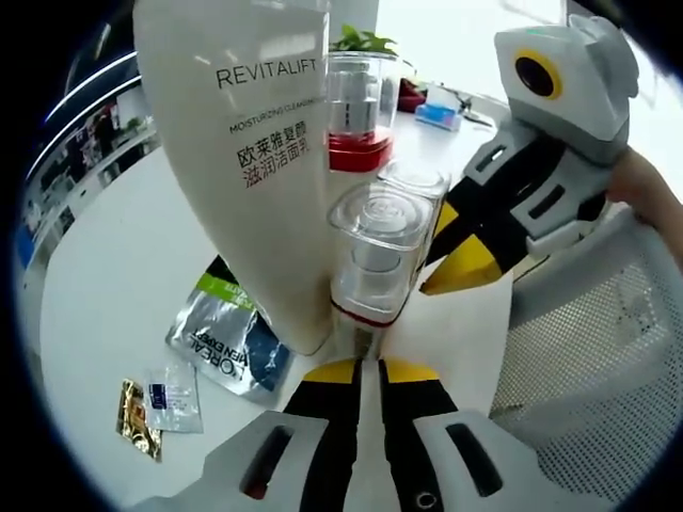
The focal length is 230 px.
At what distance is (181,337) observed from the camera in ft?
0.46

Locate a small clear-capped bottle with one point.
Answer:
[376,248]

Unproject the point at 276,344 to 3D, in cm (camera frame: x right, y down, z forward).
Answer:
(-6.2, 5.9, 14.8)

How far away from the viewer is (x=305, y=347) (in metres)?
0.11

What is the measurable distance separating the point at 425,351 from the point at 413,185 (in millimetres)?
128

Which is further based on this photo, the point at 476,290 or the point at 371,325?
the point at 476,290

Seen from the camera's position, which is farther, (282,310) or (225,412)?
(225,412)

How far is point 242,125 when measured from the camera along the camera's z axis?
3.3 centimetres

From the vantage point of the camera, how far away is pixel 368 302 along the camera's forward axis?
0.251ft

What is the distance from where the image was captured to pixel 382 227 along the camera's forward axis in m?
0.06

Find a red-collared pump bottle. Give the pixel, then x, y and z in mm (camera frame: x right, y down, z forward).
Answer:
(358,112), at (-2, -57, 73)

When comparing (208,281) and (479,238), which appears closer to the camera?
(479,238)

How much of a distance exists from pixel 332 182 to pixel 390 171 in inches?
0.90

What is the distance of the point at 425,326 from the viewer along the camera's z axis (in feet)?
0.56

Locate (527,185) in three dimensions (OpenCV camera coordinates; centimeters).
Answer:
(10.6, -5.0, 11.1)

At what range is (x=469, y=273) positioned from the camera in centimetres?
10.5

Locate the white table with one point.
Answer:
[100, 267]

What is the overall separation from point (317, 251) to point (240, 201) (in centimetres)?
3.6

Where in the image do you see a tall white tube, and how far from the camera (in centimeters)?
(251, 149), 3.8 centimeters

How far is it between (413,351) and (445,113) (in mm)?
692

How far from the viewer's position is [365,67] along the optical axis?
2.41 inches
